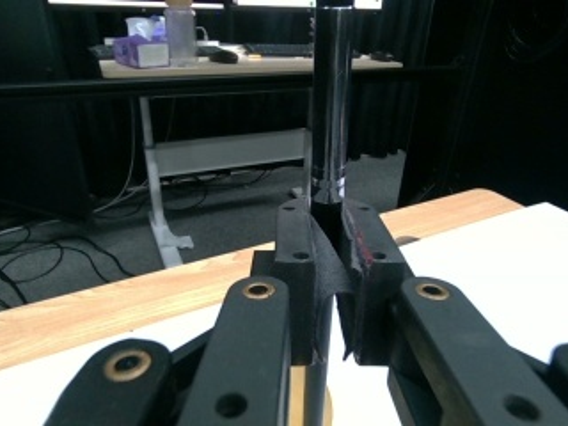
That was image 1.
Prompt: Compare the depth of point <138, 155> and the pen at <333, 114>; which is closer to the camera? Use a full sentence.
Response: When point <138, 155> and the pen at <333, 114> are compared by distance to the camera, the closer is the pen at <333, 114>.

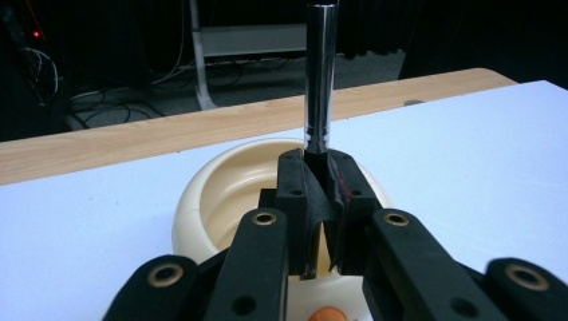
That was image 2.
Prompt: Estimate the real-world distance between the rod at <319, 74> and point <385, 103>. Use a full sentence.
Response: Point <385, 103> lies at a distance from the rod at <319, 74> of about 0.37 metres.

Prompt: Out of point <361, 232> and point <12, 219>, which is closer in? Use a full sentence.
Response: The nearer to the camera, of point <361, 232> and point <12, 219>, is point <361, 232>.

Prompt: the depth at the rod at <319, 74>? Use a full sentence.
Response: The distance from the camera to the rod at <319, 74> is 0.09 metres.

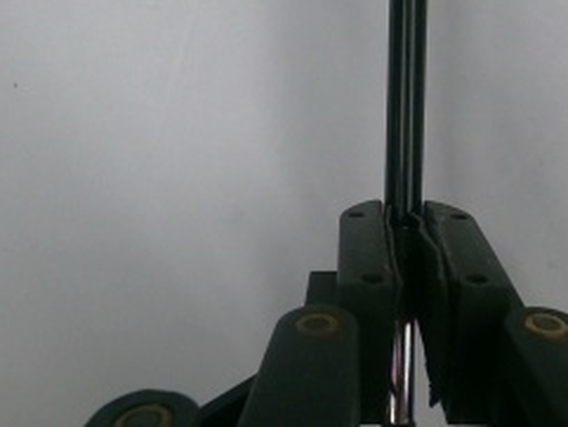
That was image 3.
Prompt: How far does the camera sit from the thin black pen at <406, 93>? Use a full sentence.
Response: The distance from the camera to the thin black pen at <406, 93> is 0.08 metres.

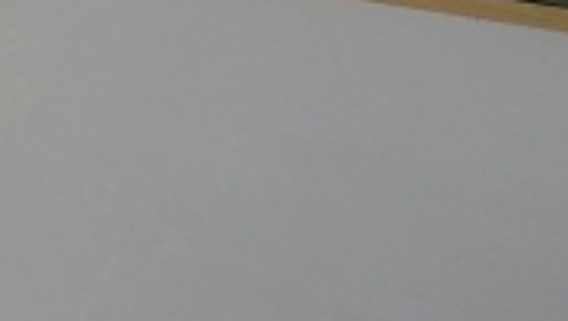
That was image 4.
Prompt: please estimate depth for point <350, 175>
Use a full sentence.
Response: The camera is separated from point <350, 175> by 0.29 metres.

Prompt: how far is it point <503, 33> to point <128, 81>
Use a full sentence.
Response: The distance separating point <503, 33> and point <128, 81> is roughly 0.21 metres.

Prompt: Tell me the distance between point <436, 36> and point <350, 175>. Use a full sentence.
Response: A straight line from point <436, 36> to point <350, 175> would be 0.15 metres long.

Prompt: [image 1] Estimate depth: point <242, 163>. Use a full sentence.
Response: Point <242, 163> lies at roughly 1.80 metres from the camera.

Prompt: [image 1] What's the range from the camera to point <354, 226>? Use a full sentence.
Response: Point <354, 226> sits 0.09 metres from the camera.

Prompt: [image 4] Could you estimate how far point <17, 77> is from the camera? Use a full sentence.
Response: The camera is separated from point <17, 77> by 0.34 metres.

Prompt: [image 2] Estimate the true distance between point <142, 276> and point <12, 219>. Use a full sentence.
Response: From point <142, 276> to point <12, 219> it is 0.25 metres.

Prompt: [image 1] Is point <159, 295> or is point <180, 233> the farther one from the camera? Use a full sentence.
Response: Of point <159, 295> and point <180, 233>, the more remote from the camera is point <180, 233>.

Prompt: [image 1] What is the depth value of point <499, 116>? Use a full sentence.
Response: The distance from the camera to point <499, 116> is 1.32 metres.

